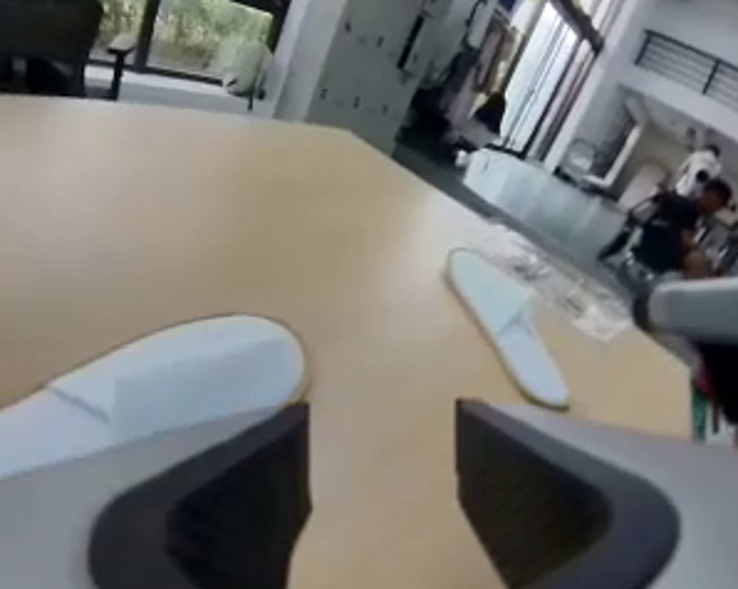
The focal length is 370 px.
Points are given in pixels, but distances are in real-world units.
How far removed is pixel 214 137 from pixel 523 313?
0.58 metres

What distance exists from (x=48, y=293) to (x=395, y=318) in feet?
1.03

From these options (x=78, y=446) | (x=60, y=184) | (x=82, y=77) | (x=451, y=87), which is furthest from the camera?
(x=451, y=87)

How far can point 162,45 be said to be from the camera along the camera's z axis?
1.88 meters

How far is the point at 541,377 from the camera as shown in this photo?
383 millimetres

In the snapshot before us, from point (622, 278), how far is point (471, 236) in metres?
2.62

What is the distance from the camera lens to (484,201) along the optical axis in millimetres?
2805

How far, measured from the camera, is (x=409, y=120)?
321.3 cm

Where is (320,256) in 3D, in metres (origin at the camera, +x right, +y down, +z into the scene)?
(-0.057, -0.044, 0.434)

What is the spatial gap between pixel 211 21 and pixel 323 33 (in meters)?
0.82

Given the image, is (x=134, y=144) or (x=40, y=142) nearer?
(x=40, y=142)

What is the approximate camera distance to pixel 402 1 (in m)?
1.91

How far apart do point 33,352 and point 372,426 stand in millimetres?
242

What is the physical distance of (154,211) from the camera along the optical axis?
14.63 inches

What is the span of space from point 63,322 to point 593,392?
52.3 cm

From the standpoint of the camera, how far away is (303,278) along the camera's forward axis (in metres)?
0.39

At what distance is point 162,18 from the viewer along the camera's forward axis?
175.0 centimetres

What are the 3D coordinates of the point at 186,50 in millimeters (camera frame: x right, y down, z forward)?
(-1247, -1599, 2004)

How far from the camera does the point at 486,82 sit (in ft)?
9.71

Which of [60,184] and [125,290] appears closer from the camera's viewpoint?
[125,290]

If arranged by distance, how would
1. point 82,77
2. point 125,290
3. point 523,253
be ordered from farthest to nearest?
point 82,77 → point 523,253 → point 125,290

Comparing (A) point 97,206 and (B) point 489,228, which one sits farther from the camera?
(B) point 489,228

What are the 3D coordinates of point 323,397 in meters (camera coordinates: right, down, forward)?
(-0.034, 0.079, 0.284)
